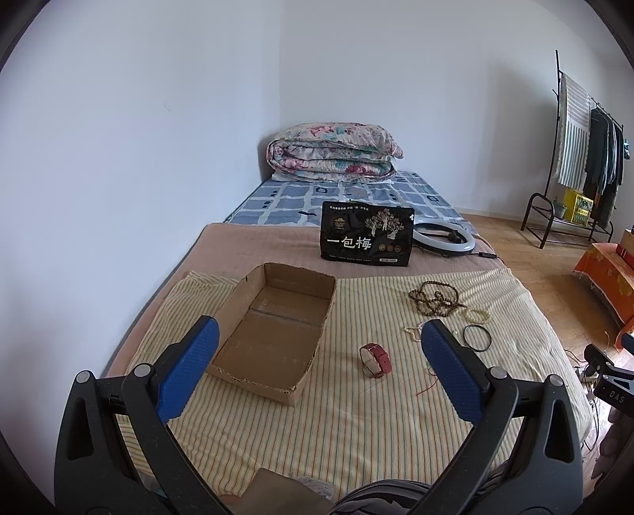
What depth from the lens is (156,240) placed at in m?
0.51

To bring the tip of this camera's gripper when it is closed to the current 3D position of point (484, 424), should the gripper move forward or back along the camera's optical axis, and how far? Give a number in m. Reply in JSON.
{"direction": "back", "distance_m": 0.087}

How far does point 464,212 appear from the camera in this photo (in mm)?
1842

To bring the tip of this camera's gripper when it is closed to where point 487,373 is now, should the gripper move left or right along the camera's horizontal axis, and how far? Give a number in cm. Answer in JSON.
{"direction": "right", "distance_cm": 6.1}

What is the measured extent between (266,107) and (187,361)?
1494mm

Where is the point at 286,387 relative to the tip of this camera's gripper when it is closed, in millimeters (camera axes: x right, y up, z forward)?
(-47, -175, 196)

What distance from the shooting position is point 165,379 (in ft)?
0.21

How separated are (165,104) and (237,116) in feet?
1.63

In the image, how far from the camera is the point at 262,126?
1.23 m

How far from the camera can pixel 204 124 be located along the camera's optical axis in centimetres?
65.9

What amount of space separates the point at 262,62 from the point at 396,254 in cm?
126.0

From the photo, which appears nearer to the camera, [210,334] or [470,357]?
[470,357]

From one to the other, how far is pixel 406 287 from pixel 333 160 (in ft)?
3.10

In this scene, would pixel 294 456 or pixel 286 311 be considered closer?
pixel 294 456

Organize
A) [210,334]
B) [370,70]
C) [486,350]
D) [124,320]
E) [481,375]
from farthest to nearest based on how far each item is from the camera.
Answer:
[370,70] → [124,320] → [486,350] → [210,334] → [481,375]

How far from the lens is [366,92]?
1.45m

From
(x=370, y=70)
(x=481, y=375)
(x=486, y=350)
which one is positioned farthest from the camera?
(x=370, y=70)

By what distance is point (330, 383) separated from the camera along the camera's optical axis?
1.112ft

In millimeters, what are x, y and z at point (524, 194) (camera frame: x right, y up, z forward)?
(1940, 522, 1644)

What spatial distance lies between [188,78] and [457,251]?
937mm

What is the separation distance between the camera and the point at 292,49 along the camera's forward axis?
1295mm

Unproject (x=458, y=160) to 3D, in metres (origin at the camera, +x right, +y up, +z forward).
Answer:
(1.116, 0.712, 1.621)

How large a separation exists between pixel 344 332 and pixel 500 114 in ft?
6.99

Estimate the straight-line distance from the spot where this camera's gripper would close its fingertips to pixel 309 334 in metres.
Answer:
0.32

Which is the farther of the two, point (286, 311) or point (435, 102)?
point (435, 102)

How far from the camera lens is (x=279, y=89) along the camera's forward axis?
146.1 centimetres

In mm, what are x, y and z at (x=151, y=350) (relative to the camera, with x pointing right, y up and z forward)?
(-318, -193, 357)
